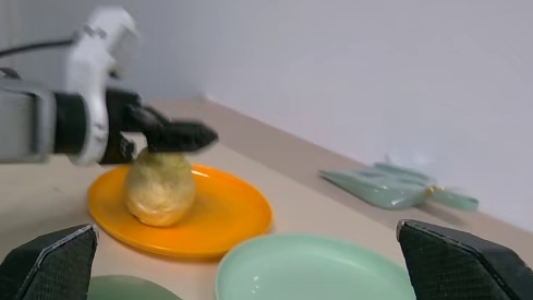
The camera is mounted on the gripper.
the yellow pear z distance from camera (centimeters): 40.6
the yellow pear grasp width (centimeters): 7.3
